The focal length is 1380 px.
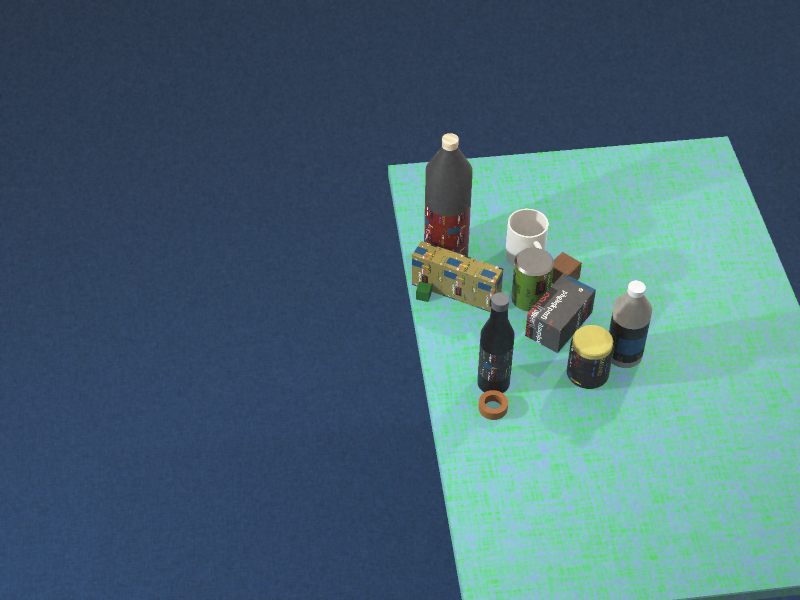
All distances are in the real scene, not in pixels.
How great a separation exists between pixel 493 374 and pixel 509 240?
0.336 meters

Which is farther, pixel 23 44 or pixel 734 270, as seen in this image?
pixel 23 44

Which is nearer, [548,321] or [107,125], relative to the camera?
[548,321]

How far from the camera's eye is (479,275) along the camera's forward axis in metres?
2.593

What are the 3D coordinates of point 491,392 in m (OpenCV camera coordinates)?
(0.166, 0.167, 2.495)

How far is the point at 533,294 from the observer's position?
8.544 ft

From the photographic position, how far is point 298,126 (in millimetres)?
4171

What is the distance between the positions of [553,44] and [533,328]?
2.068m

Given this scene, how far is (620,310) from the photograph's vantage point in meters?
2.465

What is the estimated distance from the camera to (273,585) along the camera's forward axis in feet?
10.280

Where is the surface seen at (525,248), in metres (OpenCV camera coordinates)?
(0.244, -0.100, 2.675)

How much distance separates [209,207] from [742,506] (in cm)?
204.2

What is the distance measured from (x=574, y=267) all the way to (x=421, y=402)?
3.026ft

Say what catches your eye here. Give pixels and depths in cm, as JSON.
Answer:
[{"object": "box", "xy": [456, 275], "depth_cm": 261.4}, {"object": "block", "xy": [423, 291], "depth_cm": 264.9}]

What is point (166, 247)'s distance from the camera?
3.836 meters

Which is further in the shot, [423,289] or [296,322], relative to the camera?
[296,322]

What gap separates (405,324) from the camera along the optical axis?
365.0 centimetres

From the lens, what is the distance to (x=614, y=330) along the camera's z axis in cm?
250.2
